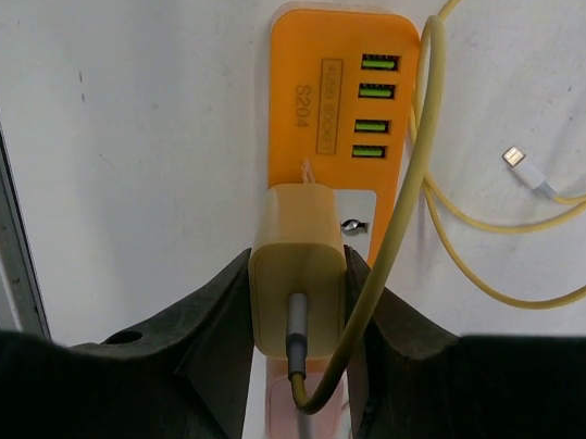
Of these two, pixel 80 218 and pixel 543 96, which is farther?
pixel 80 218

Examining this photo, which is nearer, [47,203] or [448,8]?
[448,8]

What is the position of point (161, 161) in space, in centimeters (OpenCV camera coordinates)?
(-5.6, -2.5, 18.3)

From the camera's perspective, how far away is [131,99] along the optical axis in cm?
17.0

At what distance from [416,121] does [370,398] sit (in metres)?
0.123

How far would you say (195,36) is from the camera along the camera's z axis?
0.519 feet

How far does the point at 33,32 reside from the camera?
0.157 metres

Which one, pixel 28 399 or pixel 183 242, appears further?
pixel 183 242

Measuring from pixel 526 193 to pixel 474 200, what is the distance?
0.083ft

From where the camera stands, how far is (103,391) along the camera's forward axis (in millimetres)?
51

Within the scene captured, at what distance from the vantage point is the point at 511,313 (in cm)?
23.3

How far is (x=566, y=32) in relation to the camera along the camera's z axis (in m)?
0.158

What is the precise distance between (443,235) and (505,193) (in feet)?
0.113

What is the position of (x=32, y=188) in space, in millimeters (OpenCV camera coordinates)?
(-113, -13, 189)

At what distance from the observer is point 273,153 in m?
0.150

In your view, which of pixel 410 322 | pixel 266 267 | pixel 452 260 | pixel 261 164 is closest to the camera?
pixel 410 322

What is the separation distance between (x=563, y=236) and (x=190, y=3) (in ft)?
0.661

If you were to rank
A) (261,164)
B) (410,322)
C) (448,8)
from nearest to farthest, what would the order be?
(410,322) → (448,8) → (261,164)

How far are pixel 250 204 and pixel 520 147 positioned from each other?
12.3cm

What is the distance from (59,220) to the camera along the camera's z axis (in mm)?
197

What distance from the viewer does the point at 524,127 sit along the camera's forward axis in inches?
7.02

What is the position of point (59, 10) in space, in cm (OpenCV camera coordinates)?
(-8.3, -7.5, 15.3)

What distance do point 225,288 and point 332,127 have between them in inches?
2.69
